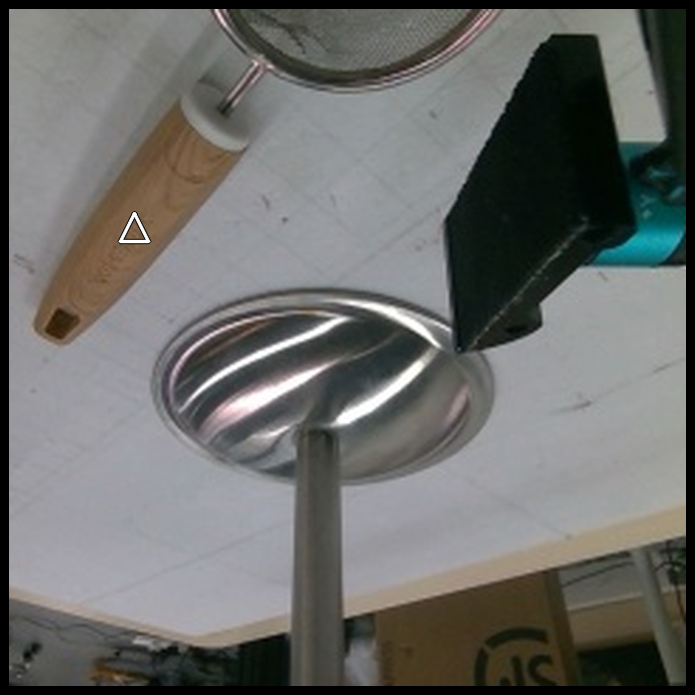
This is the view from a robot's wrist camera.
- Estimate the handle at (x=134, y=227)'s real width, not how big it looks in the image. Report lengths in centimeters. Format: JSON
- {"result_cm": 2.2}
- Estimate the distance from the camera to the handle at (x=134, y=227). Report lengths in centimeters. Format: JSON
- {"result_cm": 17.8}
